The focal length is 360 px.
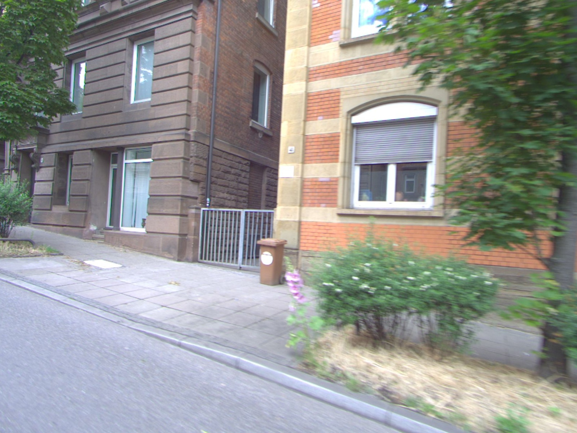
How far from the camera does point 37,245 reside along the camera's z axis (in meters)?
9.06

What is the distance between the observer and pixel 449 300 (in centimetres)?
325

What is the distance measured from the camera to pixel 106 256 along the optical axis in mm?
9236

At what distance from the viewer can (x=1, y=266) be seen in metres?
7.06

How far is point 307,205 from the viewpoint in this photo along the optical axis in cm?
781

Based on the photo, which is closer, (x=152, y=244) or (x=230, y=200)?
(x=152, y=244)

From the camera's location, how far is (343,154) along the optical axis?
7.40 m

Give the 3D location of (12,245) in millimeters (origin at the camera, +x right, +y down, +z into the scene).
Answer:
(-6140, 636, 8138)

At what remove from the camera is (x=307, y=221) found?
781 cm

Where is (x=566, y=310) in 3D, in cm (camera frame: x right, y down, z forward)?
(239, 78, 296)

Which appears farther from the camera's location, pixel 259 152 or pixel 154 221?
pixel 259 152

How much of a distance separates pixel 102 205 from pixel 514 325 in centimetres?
1179

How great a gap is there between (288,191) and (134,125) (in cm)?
575

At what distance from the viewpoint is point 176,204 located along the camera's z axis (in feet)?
31.2

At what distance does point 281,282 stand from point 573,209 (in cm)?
531

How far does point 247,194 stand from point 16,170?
9.15 meters

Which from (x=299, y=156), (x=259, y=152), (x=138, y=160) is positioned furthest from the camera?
(x=259, y=152)

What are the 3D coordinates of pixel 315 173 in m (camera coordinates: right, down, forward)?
(0.58, -0.91, 7.74)

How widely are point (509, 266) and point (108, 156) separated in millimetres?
11793

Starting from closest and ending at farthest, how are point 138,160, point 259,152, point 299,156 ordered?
point 299,156
point 138,160
point 259,152

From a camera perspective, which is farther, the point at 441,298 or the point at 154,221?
the point at 154,221

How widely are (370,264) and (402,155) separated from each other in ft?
13.1

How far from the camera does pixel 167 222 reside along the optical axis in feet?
31.5
